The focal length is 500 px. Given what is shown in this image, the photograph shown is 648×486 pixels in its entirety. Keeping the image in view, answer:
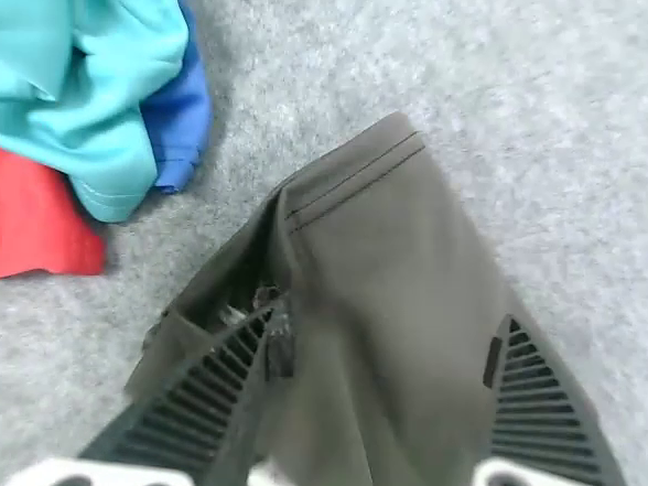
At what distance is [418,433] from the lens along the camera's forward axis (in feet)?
0.662

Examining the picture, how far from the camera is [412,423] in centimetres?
20.2

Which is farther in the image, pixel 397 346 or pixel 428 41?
pixel 428 41

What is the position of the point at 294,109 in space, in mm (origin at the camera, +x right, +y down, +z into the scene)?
(-13, -62, 229)

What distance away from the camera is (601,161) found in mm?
250

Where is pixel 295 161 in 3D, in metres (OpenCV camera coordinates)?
(-0.013, -0.037, 0.226)

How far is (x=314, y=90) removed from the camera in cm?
23.2

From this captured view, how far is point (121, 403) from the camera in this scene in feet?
0.667

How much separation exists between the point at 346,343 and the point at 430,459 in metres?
0.057

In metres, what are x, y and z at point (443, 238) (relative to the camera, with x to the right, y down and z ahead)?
(0.052, -0.002, 0.217)

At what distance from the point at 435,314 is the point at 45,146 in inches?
6.51

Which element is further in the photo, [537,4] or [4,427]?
[537,4]

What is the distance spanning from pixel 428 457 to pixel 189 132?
0.541 ft

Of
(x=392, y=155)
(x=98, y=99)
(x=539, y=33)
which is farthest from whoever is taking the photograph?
(x=539, y=33)

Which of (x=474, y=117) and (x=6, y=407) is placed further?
(x=474, y=117)

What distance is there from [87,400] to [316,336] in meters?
0.095

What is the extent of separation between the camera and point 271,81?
0.230 metres

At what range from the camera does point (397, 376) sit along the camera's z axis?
0.668 feet

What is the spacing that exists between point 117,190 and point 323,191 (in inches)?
3.21

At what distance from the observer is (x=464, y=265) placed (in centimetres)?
21.7

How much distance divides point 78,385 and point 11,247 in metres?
0.060

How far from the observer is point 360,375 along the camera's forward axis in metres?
0.202

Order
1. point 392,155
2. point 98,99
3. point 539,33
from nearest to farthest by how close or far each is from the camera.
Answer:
point 98,99 < point 392,155 < point 539,33
